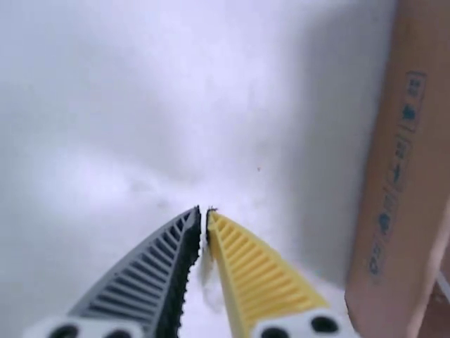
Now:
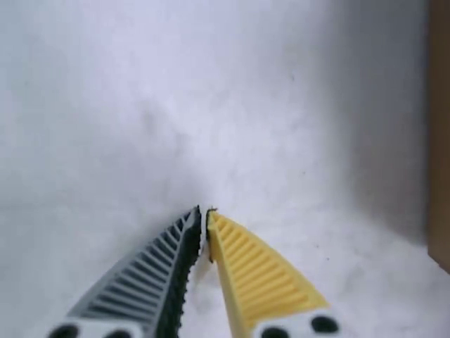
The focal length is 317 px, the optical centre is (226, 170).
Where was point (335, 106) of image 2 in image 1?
[296, 189]
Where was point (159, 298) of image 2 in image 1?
on the gripper
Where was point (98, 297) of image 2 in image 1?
on the gripper
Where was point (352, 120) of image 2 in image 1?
[308, 201]
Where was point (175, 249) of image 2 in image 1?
on the gripper
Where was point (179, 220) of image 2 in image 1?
on the gripper
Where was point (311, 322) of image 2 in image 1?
on the gripper
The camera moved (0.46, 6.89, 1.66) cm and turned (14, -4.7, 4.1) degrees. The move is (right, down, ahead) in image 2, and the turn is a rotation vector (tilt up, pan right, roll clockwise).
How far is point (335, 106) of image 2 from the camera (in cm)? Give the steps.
In image 1: (296, 189)
Lens distortion: small
Without the rotation = (296, 189) rotated by (-14, 4.7, -4.1) degrees = (332, 264)
Parallax in y = 264 - 106 = 158 px
Pixels from centre = 264 - 170 = 94 px
Depth = (focal length * move down - pixels from centre * move ahead) / parallax = (317 * 6.89 - 94 * 1.66) / 158 = (2184.13 - 156.04) / 158 = 2028.09 / 158 = 12.8 cm
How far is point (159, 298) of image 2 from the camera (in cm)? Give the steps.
In image 1: it moves with the camera, so can't triangulate
Depth by eye ~ 9.0 cm
